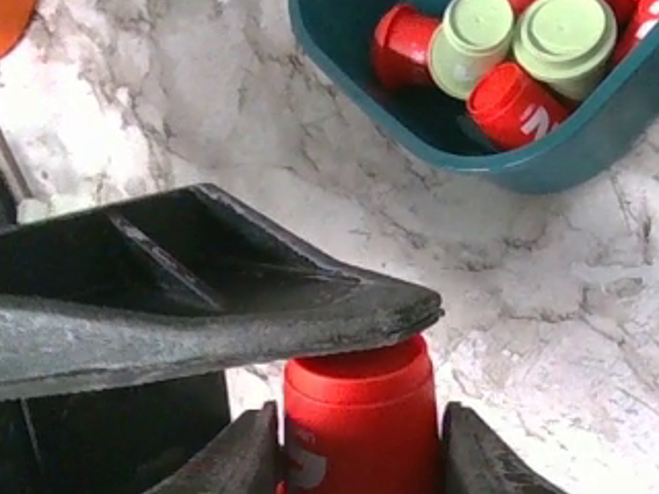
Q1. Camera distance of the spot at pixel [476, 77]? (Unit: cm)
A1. 31.3 centimetres.

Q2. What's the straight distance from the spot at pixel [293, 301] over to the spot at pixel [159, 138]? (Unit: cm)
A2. 35.6 centimetres.

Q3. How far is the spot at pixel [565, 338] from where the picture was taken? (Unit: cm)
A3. 31.0 centimetres.

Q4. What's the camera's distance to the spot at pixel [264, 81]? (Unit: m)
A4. 0.441 metres.

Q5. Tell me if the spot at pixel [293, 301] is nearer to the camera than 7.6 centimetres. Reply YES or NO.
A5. NO.

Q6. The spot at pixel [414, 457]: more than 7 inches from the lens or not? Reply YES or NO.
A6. NO.

